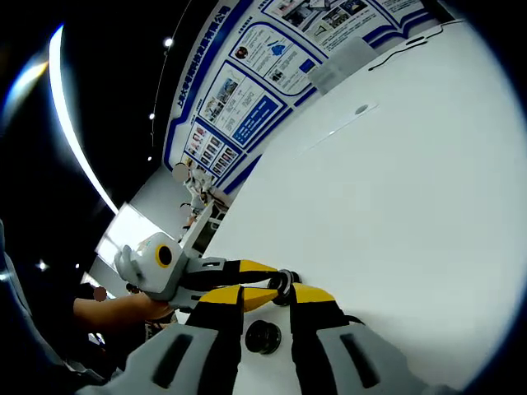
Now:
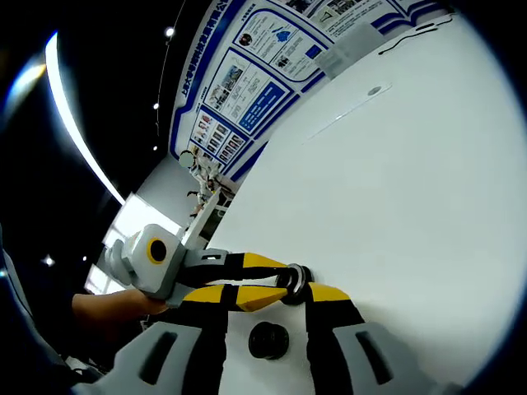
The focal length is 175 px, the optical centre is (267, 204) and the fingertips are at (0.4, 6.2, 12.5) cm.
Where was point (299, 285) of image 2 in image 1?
[288, 288]
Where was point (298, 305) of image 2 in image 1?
[286, 306]
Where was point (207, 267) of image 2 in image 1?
[207, 273]
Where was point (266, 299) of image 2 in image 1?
[260, 300]
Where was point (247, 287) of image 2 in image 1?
[247, 289]
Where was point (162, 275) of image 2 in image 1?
[167, 278]
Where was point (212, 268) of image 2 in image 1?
[213, 273]
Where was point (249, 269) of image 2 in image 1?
[244, 273]
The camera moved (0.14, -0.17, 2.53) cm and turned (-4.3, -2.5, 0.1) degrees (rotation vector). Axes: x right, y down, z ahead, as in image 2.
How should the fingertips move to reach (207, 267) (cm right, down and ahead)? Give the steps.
Same point in image 1: (207, 273)
Lens distortion: too large to triangulate
Depth: about 18.2 cm
Right of the camera: about -6.9 cm
Down from the camera: about 7.3 cm
From the fingertips = (right, down, depth) - fingertips = (-6.9, 7.3, 18.2) - (0.4, 6.2, 12.5) = (-7.3, 1.1, 5.7) cm
Is that point where the fingertips would close? no
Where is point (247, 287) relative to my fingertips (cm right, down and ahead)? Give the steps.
Same point in image 1: (247, 289)
Lens distortion: too large to triangulate
Depth: about 15.0 cm
Right of the camera: about -1.8 cm
Down from the camera: about 7.8 cm
From the fingertips = (right, down, depth) - fingertips = (-1.8, 7.8, 15.0) - (0.4, 6.2, 12.5) = (-2.2, 1.6, 2.5) cm
Is that point where the fingertips would close? no
